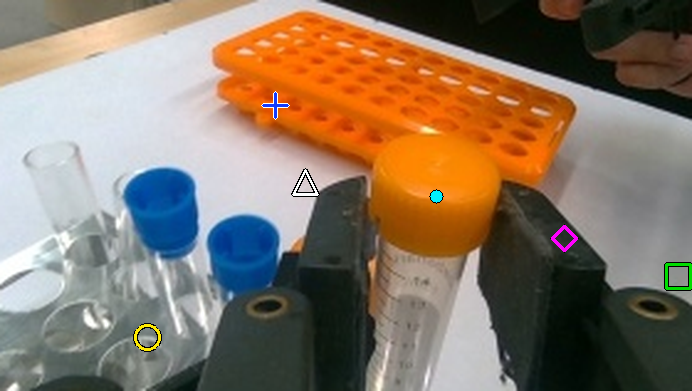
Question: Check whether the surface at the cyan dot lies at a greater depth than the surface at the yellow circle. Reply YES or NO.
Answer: NO

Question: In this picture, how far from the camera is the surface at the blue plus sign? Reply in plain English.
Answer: The camera is separated from the surface at the blue plus sign by 387 mm.

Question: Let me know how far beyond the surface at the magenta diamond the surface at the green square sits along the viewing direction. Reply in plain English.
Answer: Compared with the surface at the magenta diamond, the surface at the green square is farther from the lens by 232 mm.

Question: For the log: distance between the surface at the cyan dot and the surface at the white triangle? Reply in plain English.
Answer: The distance from the surface at the cyan dot to the surface at the white triangle is 271 mm.

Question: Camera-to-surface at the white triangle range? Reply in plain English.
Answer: The surface at the white triangle is at a depth of 354 mm.

